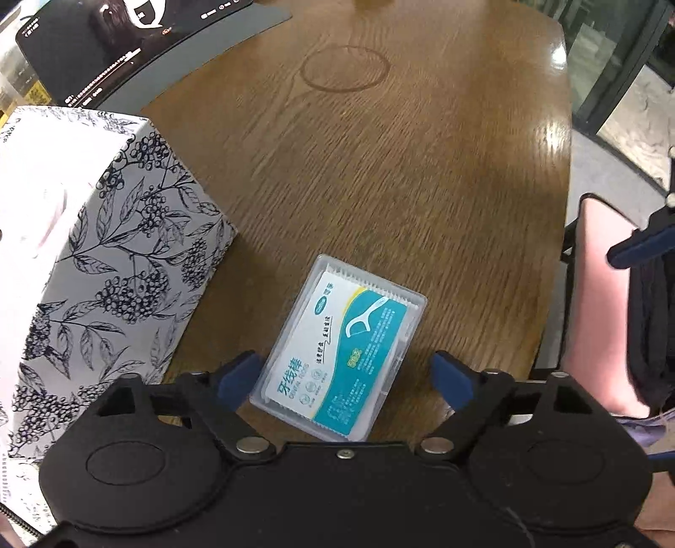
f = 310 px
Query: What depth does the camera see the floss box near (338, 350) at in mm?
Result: 129mm
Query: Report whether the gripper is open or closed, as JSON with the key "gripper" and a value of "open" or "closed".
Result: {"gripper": "open"}
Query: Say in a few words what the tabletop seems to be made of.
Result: Brown wood
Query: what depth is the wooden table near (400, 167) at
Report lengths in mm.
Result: 183mm
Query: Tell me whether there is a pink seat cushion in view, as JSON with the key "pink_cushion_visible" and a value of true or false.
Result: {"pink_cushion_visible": true}
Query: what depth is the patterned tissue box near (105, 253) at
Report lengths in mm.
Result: 94mm
